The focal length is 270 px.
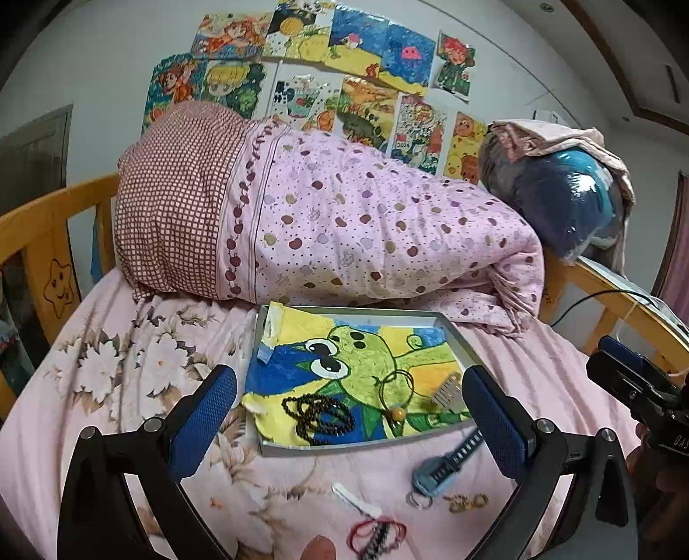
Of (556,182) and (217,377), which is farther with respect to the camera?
(556,182)

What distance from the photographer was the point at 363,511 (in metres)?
0.188

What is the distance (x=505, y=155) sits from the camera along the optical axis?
24.28 inches

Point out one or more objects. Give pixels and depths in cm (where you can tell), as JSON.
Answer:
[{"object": "beige hair clip", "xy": [448, 390], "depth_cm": 31.0}, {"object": "grey metal tray", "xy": [459, 341], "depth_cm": 45.3}, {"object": "amber bead", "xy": [398, 414], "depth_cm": 29.6}, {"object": "wooden bed rail", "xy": [43, 222]}, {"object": "gold chain", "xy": [467, 502]}, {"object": "black bead necklace", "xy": [318, 418]}]

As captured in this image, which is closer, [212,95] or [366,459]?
[366,459]

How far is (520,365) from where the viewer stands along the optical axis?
41.8 centimetres

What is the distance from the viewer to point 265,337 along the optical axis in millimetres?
385

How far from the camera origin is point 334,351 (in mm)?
408

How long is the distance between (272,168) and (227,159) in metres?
0.083

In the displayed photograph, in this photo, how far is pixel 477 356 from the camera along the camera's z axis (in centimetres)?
40.5

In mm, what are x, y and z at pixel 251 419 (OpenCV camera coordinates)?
(-109, 161, 268)

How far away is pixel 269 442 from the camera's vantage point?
219 millimetres

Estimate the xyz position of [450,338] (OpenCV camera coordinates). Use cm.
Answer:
(20.1, 10.9, 47.3)

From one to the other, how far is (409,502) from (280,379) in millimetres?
225

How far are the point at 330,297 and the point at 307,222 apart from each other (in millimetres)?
131

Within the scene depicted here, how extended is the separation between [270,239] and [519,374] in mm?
499

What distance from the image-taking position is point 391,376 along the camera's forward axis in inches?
14.97

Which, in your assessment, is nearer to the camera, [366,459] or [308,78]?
[366,459]
